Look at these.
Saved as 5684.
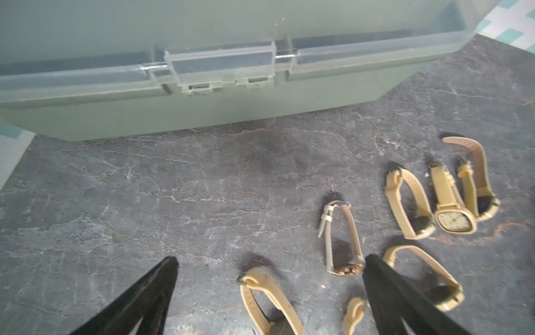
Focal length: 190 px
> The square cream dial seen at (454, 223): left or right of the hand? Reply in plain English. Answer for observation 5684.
Confirmed: right.
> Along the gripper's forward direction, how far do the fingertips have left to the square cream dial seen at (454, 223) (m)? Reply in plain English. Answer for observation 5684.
The square cream dial seen at (454, 223): 0.111 m.
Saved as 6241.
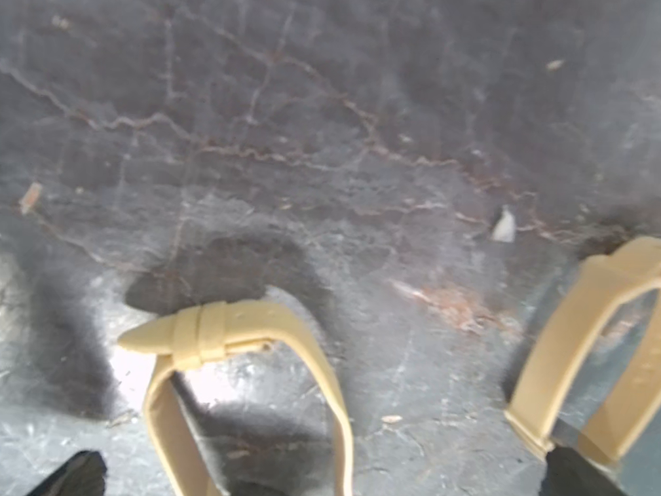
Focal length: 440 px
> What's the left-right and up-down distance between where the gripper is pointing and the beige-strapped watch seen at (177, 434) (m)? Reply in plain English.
That's 0.034 m to the left and 0.002 m up.
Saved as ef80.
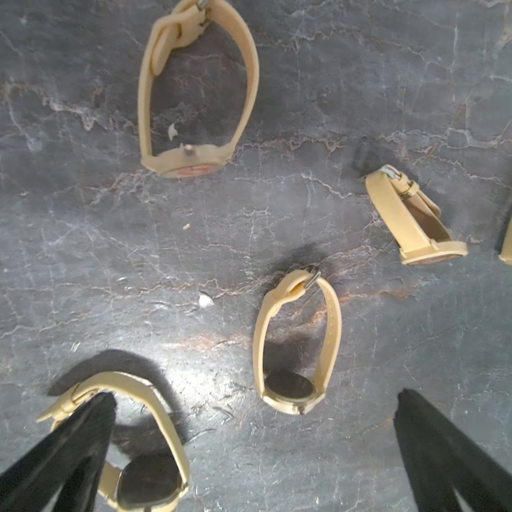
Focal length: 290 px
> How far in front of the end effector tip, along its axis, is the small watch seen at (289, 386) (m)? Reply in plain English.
The small watch seen at (289, 386) is 0.056 m ahead.
